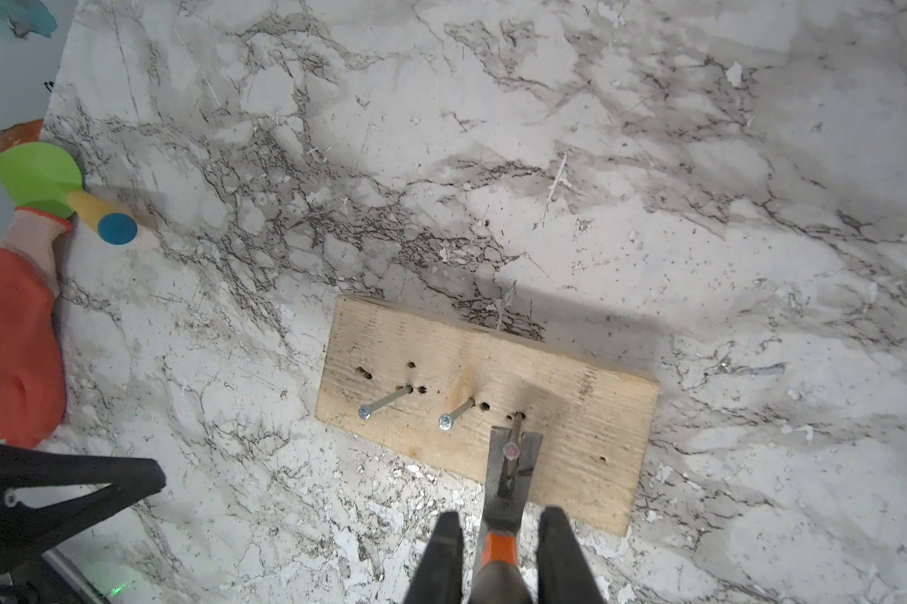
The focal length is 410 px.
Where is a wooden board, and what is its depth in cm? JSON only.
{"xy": [585, 401], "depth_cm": 21.8}
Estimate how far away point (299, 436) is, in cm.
31.7
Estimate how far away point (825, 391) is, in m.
0.222
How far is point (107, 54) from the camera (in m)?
0.386
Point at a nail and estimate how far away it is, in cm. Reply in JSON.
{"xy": [368, 409], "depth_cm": 20.3}
